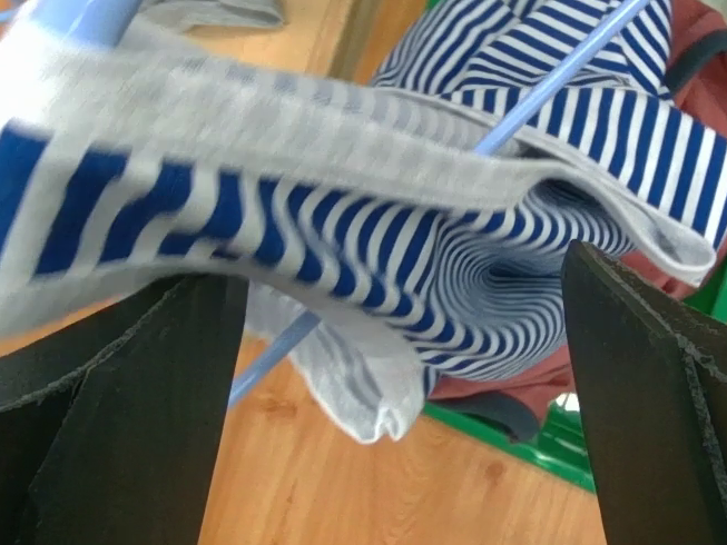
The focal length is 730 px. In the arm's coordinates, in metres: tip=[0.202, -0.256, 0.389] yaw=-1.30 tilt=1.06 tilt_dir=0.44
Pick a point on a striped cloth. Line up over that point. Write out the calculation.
Striped cloth: at (154, 161)
Going straight down, the gripper lands at: (405, 258)
Offset right in the picture: about -0.018 m
Offset up in the picture: about 0.011 m
Picture right, in the arm's axes = (cos(yaw), sin(yaw)) = (cos(-1.30), sin(-1.30)) = (0.267, -0.964)
Picture up, in the arm's axes = (-sin(yaw), cos(yaw)) = (0.964, 0.267)
Move = offset right * picture right + offset up * picture up = -0.018 * (0.267, -0.964) + 0.011 * (0.964, 0.267) = (0.006, 0.020) m
Goal = tip + move = (0.202, -0.256) + (0.006, 0.020) = (0.208, -0.236) m
Distance to move = sqrt(0.006^2 + 0.020^2) = 0.021 m
Lined up before moving (within 0.02 m)? 0.021 >= 0.02, so no
